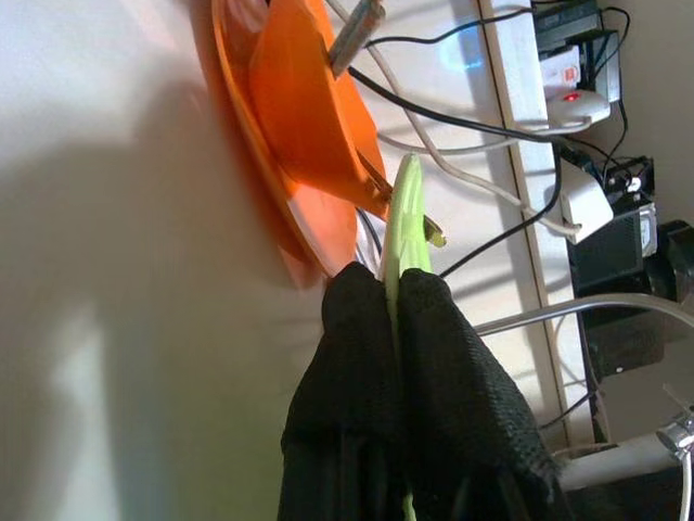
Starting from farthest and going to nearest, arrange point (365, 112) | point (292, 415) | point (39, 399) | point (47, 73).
point (365, 112) → point (47, 73) → point (39, 399) → point (292, 415)

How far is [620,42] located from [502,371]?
1.954ft

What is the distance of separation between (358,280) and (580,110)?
0.48m

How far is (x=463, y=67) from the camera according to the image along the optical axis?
438mm

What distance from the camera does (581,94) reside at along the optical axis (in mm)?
481

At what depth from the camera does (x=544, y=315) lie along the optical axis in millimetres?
550

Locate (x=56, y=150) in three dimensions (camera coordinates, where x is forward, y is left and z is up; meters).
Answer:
(0.107, 0.073, 0.028)

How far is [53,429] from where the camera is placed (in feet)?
0.28

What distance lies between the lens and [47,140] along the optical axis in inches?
4.11

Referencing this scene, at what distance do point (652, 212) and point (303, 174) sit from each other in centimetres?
57.1

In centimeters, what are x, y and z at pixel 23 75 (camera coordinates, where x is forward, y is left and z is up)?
(10.3, 7.8, 4.4)

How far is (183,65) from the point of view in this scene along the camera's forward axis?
193 millimetres

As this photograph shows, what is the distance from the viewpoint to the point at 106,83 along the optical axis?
13.5cm

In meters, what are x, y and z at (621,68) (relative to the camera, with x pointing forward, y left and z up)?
(0.509, -0.320, 0.229)

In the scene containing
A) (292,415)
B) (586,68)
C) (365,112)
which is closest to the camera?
(292,415)

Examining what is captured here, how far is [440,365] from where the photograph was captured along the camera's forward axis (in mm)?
65

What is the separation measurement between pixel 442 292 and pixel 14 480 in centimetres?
8.4

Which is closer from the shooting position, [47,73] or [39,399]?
[39,399]

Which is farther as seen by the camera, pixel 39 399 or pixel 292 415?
pixel 39 399

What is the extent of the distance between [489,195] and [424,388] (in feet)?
1.63

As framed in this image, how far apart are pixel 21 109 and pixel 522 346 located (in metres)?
0.69

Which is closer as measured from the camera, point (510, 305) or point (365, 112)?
point (365, 112)

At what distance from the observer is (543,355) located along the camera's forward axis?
672mm
